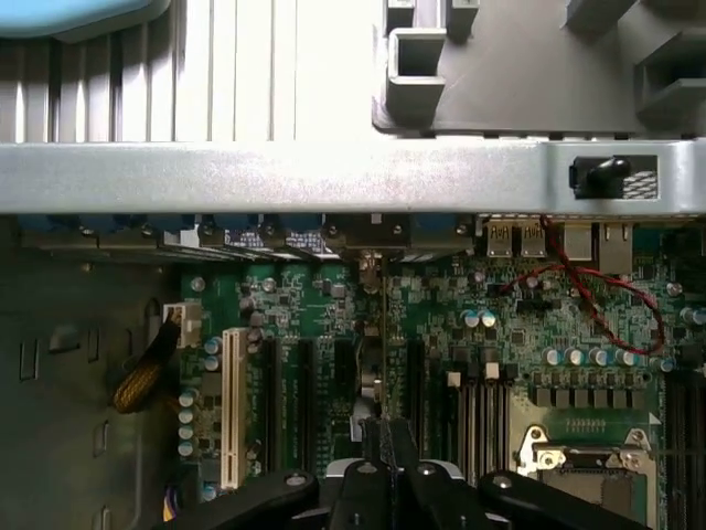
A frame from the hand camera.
depth of the surface at (x=432, y=152)
(in centimetres) Just the number. Answer: 9.8
In terms of depth, which comes first from the camera: the surface at (x=164, y=48) or the surface at (x=568, y=243)? Answer: surface at (x=568, y=243)
Straight-line distance, the surface at (x=568, y=243) to the surface at (x=164, y=48) (centimetres)? Just the number. Answer: 26.6
The surface at (x=67, y=123) is how far from the camera (centimetres)? Just the number. Answer: 27.3
How far from the camera would you say the surface at (x=585, y=339) is (centimetres)? Just the number. Answer: 24.3
What's the depth to the surface at (x=228, y=428) (centimetres)? Just the number. Answer: 23.7
